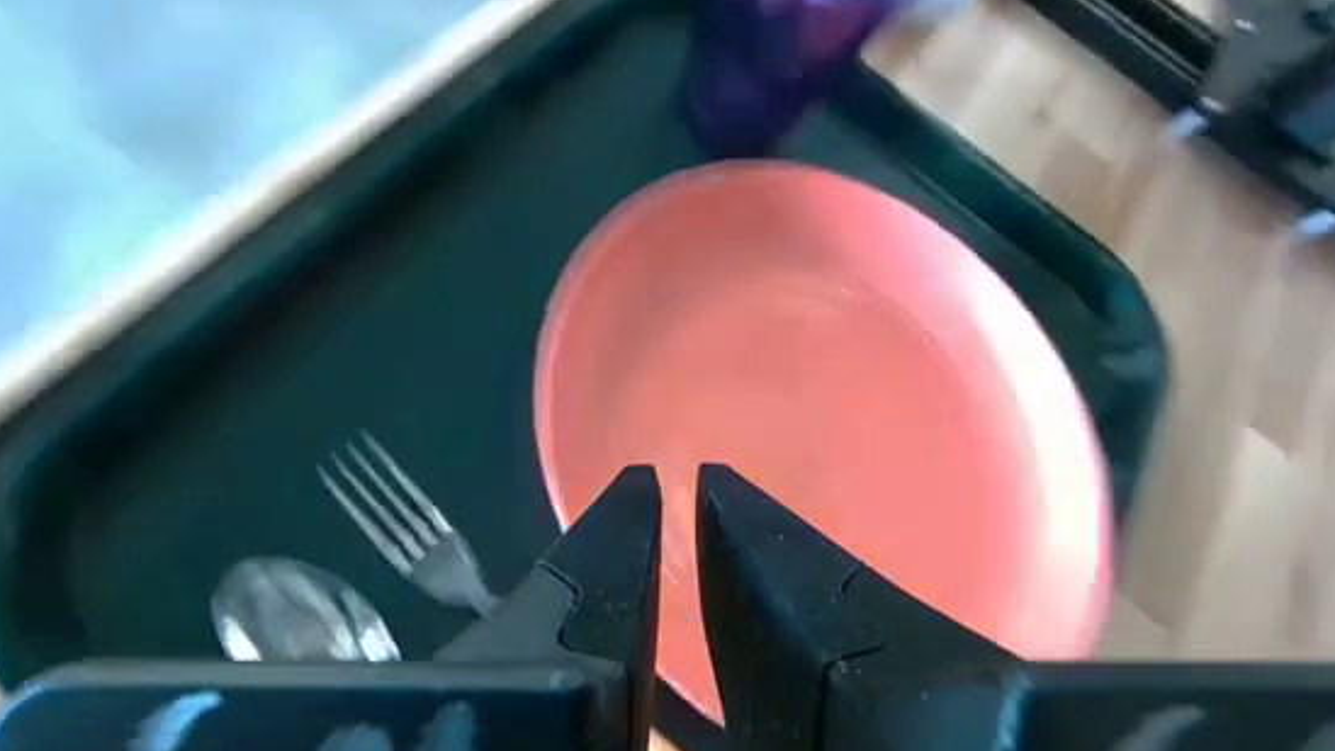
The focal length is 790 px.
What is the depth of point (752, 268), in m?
0.366
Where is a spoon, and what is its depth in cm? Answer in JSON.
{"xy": [293, 616], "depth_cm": 25.3}
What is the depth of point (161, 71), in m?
1.316
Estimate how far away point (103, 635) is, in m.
0.249
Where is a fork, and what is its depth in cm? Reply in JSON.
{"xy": [409, 531], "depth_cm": 28.7}
